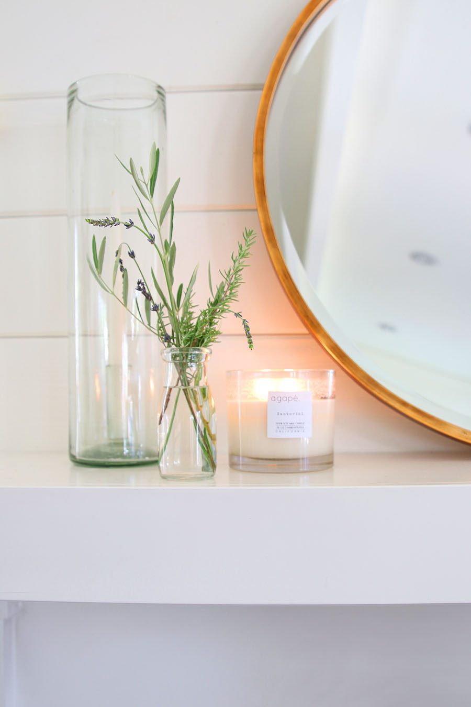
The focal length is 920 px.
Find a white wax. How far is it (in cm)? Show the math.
Position in the image: (274, 446)
Endpoints: (228, 430), (332, 434)
Size in the image = sqrt((332 - 228)^2 + (434 - 430)^2) = 104 px
True size: about 8.4 cm
Depth = focal length * true size / size in the image = 920 * 8.4 / 104 = 74.3 cm
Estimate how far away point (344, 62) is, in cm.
84.1
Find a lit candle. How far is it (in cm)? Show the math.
Position in the image: (281, 419)
Endpoints: (227, 422), (333, 418)
Size in the image = sqrt((333 - 227)^2 + (422 - 418)^2) = 106 px
True size: about 8.6 cm
Depth = focal length * true size / size in the image = 920 * 8.6 / 106 = 74.6 cm
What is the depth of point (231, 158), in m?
0.870
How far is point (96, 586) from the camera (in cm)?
67.7
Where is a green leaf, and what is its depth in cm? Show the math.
Position in the image: (155, 172)
Endpoints: (151, 196), (155, 143)
Size in the image = sqrt((155 - 151)^2 + (196 - 143)^2) = 53 px
True size: about 4.3 cm
Depth = focal length * true size / size in the image = 920 * 4.3 / 53 = 74.6 cm
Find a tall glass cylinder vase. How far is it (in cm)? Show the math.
Position in the image: (92, 312)
Endpoints: (109, 464), (112, 74)
Size in the image = sqrt((112 - 109)^2 + (464 - 74)^2) = 390 px
True size: about 34.0 cm
Depth = focal length * true size / size in the image = 920 * 34.0 / 390 = 80.2 cm
